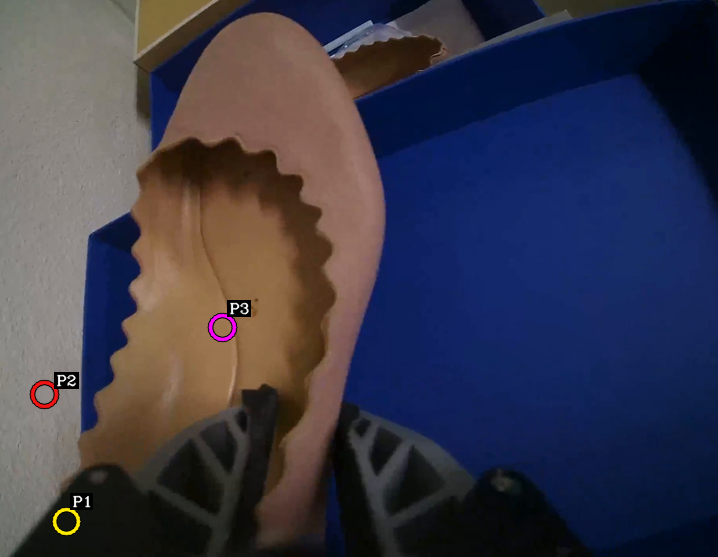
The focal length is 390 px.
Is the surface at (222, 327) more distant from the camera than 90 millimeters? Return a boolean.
True
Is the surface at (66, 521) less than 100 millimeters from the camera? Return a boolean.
True
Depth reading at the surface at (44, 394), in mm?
195
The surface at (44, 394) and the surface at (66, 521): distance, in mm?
201
